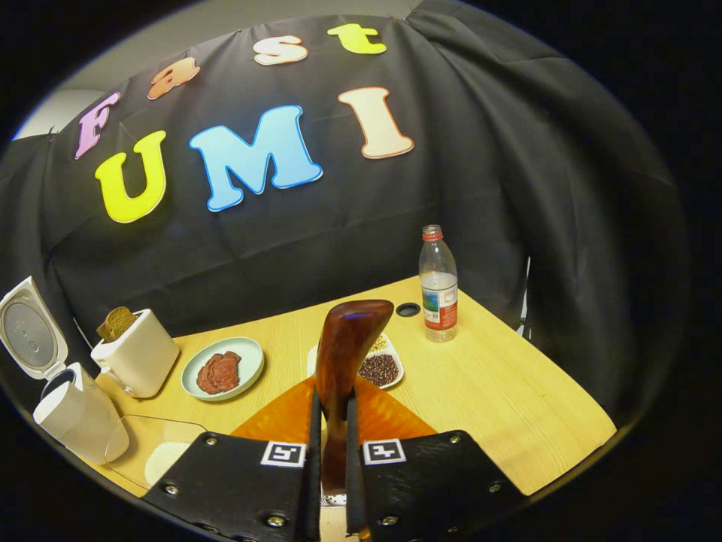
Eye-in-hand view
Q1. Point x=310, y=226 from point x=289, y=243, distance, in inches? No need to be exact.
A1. In the real scene, point x=310, y=226 and point x=289, y=243 are separated by 3 inches, point to point.

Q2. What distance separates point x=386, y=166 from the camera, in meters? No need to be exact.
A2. In camera coordinates, point x=386, y=166 has a depth of 0.65 meters.

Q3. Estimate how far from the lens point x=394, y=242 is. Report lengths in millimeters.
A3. The depth of point x=394, y=242 is 733 millimeters.

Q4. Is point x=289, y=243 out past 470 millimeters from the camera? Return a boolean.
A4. True

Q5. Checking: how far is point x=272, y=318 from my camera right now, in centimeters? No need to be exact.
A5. Looking through the camera, point x=272, y=318 is about 61 centimeters away.

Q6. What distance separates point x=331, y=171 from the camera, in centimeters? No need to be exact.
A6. Measured from the camera, point x=331, y=171 is 63 centimeters away.

